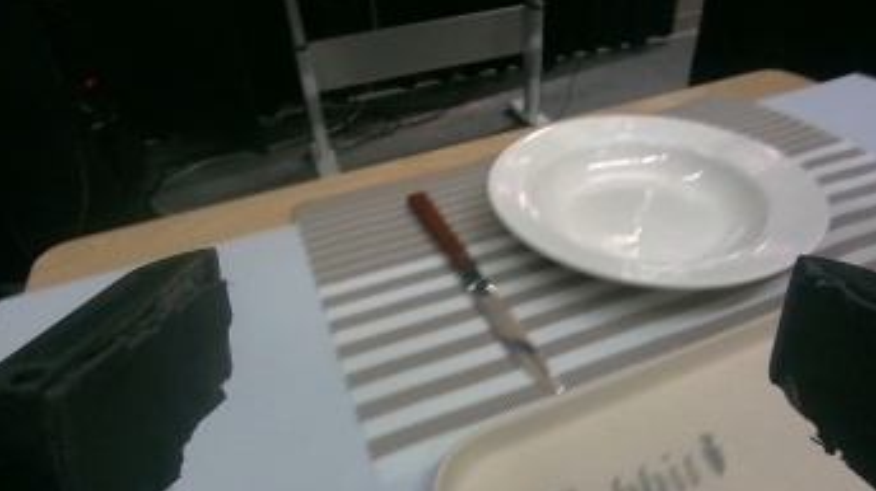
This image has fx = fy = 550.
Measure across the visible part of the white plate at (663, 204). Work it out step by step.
Actual size ≈ 20.5 cm
Edges: (492, 203), (826, 203)
Size in pixels = 826 - 492 = 334 px
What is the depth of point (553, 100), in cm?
213.9
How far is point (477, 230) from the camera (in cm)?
39.5
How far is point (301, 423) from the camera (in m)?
0.276
